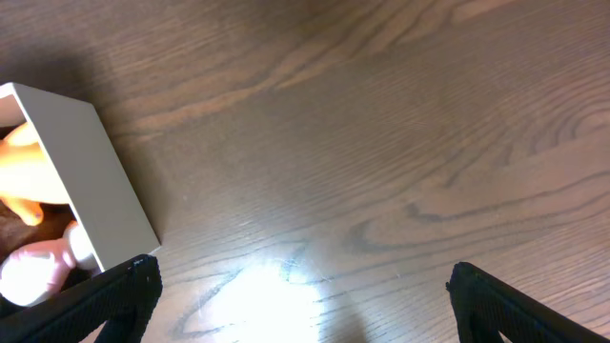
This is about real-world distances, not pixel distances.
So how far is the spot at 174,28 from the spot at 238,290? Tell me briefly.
Looks like 314 mm.
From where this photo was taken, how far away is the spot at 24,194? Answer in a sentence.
I'd estimate 294 mm.
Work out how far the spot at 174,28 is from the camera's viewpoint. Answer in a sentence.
I'd say 355 mm.
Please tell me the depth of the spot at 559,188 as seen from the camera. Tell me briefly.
Close to 367 mm.
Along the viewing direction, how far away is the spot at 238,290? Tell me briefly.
363 mm.
